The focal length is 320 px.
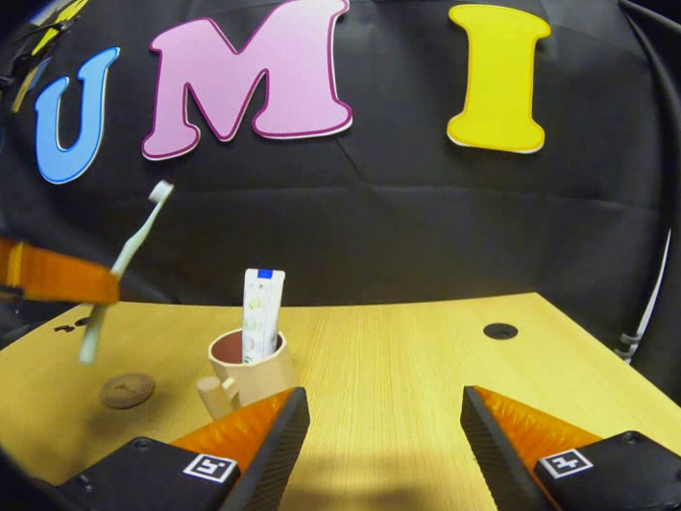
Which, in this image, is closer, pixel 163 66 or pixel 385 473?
pixel 385 473

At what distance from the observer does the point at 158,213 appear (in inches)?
20.38

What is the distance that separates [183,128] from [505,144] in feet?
1.743

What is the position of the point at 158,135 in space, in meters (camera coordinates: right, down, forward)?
(-0.330, -0.234, 0.437)

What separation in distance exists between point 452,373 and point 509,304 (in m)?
0.247

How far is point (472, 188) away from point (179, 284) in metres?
0.621

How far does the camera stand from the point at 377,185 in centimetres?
47.3

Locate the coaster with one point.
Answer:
(127, 390)

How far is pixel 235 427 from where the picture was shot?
10.0cm

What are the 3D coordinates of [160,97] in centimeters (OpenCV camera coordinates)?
(-32.8, -30.7, 40.5)

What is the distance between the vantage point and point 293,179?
1.563ft

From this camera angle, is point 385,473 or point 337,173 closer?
point 385,473

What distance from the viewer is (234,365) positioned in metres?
0.245

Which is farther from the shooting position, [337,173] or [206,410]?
[337,173]

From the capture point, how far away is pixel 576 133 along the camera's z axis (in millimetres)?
374

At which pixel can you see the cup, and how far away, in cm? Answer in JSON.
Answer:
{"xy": [249, 368], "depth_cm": 24.8}

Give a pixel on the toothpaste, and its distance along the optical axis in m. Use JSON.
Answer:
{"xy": [262, 313], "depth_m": 0.293}

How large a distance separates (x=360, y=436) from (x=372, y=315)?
0.300 metres

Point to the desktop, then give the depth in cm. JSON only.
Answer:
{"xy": [388, 361], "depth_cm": 39.4}

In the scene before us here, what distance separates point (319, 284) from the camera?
57.0 cm

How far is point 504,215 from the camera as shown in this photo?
0.470m
